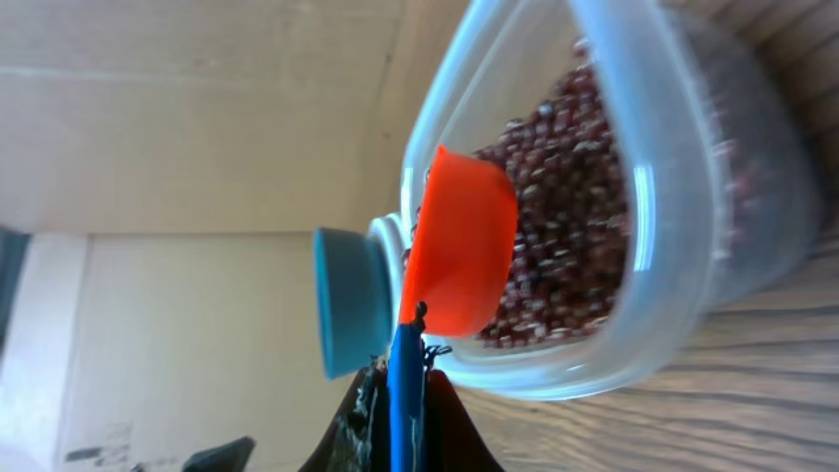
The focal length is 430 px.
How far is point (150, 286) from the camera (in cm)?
110.8
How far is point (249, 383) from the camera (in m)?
1.11
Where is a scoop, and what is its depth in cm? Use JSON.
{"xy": [462, 251], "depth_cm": 12.7}
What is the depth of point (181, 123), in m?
0.66
